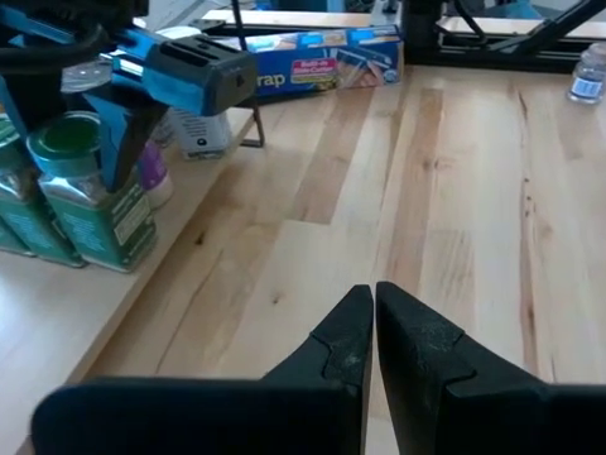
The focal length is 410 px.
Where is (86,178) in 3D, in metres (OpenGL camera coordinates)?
(-0.124, 0.028, -0.243)

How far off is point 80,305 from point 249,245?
13.9 cm

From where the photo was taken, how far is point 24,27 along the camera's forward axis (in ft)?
0.53

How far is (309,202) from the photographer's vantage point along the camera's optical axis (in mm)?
406

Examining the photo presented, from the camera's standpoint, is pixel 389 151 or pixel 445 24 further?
pixel 445 24

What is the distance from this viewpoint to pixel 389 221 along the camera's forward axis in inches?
14.84

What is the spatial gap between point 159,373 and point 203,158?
0.20 meters

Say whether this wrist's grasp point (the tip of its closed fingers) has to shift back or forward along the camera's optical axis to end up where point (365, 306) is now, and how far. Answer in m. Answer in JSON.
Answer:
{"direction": "back", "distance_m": 0.021}

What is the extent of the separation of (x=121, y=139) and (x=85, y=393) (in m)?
0.21

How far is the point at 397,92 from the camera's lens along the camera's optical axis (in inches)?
20.89

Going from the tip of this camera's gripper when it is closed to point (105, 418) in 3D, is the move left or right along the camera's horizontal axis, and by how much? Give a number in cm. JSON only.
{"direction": "left", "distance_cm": 3.5}

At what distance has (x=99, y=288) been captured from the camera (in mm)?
304

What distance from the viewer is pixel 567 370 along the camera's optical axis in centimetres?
26.4

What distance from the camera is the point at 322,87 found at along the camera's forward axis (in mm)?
548

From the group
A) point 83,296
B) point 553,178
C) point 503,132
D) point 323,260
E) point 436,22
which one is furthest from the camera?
point 436,22

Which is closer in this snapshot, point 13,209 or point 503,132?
point 13,209

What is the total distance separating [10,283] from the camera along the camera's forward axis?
1.036 ft

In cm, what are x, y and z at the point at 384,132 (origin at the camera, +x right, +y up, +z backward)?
(9.6, 11.1, -47.4)

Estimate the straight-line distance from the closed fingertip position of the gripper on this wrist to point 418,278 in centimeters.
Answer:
23.6

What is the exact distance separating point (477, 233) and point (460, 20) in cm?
41.9

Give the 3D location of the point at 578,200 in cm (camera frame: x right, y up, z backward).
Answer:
(26.1, 2.6, -36.7)

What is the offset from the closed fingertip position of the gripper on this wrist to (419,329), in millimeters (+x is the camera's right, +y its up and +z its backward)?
(4, 1, 33)

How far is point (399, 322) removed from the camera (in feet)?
0.26

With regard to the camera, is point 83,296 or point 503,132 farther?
point 503,132

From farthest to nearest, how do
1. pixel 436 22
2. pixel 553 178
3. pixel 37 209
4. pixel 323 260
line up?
pixel 436 22
pixel 553 178
pixel 323 260
pixel 37 209
